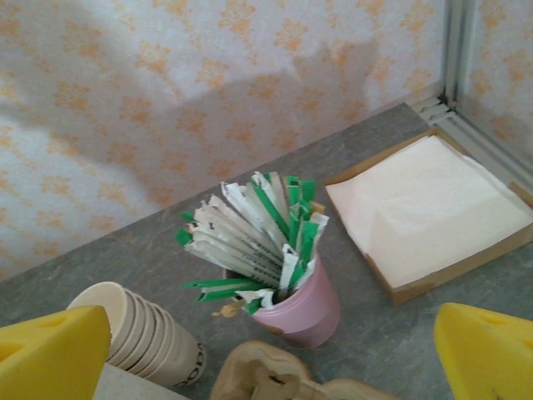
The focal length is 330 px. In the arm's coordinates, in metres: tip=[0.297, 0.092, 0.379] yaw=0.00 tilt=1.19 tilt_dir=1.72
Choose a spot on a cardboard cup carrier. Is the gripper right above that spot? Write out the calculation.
Cardboard cup carrier: pixel (275, 374)
Spot straight below the gripper: below the picture
Gap right in the picture ≈ -0.111 m
Gap up in the picture ≈ 0.057 m
Picture right, in the arm's axes = (cos(yaw), sin(yaw)) = (cos(0.00), sin(0.00)) = (1.000, 0.000)
Picture up, in the arm's axes = (-sin(yaw), cos(yaw)) = (0.000, 1.000)
Move = gap right × picture right + gap up × picture up = -0.111 × (1.000, 0.000) + 0.057 × (0.000, 1.000) = (-0.111, 0.057) m
New position = tip + move = (0.297, 0.092) + (-0.111, 0.057) = (0.186, 0.149) m
Length of the move = √((-0.111)² + 0.057²) = 0.125 m
Lined up (within 0.02 m)? 0.125 ≥ 0.02, so no
